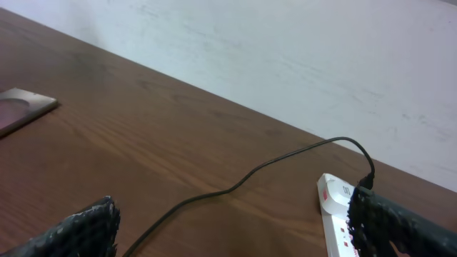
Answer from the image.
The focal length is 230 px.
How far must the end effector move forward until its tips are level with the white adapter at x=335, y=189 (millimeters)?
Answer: The white adapter at x=335, y=189: 196 millimeters.
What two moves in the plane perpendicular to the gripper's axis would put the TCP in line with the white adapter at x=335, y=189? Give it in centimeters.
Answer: It's 15.7 centimeters right and 14.9 centimeters down in the gripper's frame.
